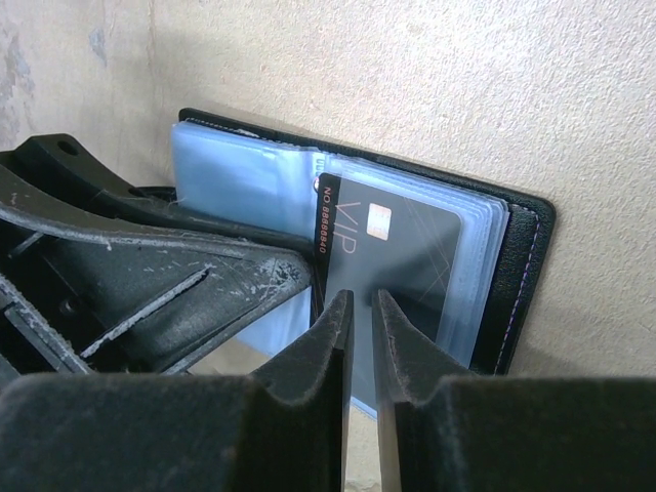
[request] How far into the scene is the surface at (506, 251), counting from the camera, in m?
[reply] 0.122 m
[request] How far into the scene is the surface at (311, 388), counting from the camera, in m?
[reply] 0.068 m
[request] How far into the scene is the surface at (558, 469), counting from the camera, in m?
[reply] 0.028 m
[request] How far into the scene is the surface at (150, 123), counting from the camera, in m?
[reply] 0.230 m
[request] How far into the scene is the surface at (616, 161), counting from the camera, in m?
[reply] 0.101 m
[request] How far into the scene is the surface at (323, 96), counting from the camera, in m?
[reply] 0.154 m
